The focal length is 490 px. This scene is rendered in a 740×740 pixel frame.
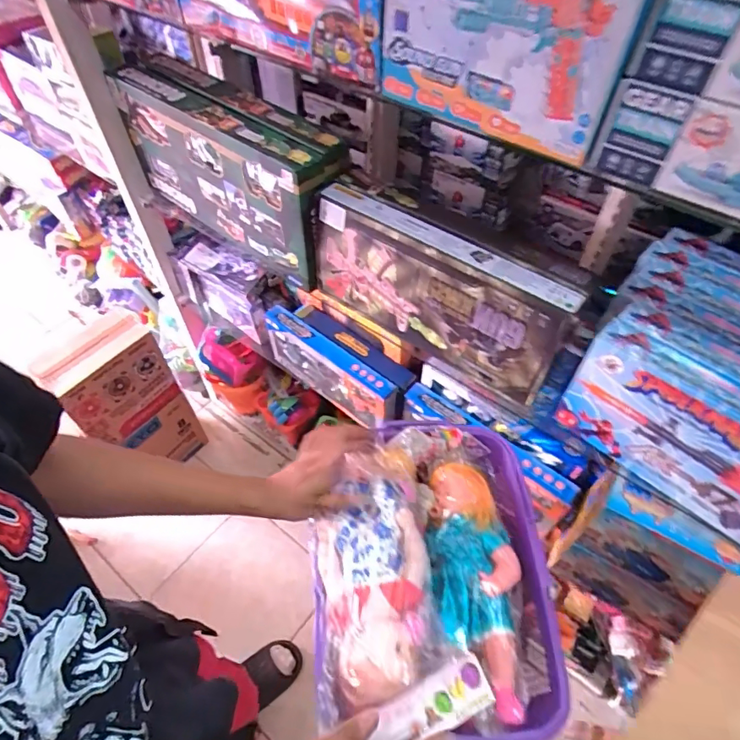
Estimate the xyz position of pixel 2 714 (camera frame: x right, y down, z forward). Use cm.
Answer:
(-19.2, 18.0, 25.6)

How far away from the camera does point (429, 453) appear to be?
2.501 ft

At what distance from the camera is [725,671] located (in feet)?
1.570

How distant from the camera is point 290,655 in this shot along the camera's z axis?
4.197ft

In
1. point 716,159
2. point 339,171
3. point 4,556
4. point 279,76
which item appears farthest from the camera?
point 279,76

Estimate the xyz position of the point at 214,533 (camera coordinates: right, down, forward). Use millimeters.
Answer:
(-486, 509, 1529)

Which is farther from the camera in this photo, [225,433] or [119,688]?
[225,433]

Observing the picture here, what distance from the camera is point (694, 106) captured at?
391 mm

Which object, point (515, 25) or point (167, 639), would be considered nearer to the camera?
point (515, 25)

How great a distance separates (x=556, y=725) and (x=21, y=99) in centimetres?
174.1

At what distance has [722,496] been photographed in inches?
24.79

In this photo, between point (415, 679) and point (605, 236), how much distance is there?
2.301ft

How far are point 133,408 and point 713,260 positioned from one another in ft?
4.317

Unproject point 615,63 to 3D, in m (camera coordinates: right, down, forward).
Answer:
(0.205, -0.255, 0.409)

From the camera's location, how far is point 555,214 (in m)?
0.925

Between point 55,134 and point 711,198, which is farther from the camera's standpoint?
point 55,134

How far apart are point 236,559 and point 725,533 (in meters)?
1.263

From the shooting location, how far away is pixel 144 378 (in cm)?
132.3

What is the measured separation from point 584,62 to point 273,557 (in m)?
1.430

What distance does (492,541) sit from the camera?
0.650 metres

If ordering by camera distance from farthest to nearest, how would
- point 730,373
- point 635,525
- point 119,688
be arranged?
point 635,525 → point 730,373 → point 119,688

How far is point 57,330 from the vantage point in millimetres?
2014

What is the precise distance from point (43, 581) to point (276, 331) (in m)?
0.833
